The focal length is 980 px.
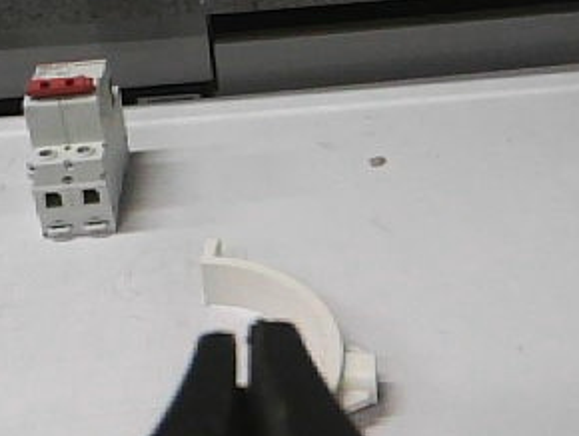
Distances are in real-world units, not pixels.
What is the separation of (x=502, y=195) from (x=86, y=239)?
0.197 meters

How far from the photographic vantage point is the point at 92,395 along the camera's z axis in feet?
1.235

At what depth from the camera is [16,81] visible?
0.568m

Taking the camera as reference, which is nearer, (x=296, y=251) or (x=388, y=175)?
(x=296, y=251)

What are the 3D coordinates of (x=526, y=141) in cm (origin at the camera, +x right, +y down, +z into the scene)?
(12.1, -4.0, 51.1)

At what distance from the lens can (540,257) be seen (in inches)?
16.91

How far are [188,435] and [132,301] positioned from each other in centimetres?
33.9

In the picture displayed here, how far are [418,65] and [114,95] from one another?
7.30 inches

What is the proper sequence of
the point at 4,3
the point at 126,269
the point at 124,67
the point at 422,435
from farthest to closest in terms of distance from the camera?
1. the point at 124,67
2. the point at 4,3
3. the point at 126,269
4. the point at 422,435

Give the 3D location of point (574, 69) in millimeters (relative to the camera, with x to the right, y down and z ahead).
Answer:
(164, -86, 573)

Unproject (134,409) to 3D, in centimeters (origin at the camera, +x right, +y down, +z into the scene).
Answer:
(-5.7, 7.0, 36.9)

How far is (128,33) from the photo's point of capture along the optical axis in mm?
551

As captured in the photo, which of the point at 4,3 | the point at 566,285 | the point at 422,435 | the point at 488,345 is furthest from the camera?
the point at 4,3

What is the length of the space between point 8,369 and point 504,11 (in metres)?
0.343

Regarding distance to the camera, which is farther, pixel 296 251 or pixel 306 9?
pixel 306 9

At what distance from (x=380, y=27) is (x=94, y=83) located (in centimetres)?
18.8

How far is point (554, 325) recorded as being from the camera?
0.393 metres

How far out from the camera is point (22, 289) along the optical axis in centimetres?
43.4

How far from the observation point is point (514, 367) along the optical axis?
0.375 m

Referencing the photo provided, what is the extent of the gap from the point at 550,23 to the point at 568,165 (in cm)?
11.5

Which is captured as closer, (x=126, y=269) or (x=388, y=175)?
(x=126, y=269)

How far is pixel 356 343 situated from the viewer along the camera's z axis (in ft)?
1.284

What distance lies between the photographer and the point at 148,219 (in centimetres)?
47.5
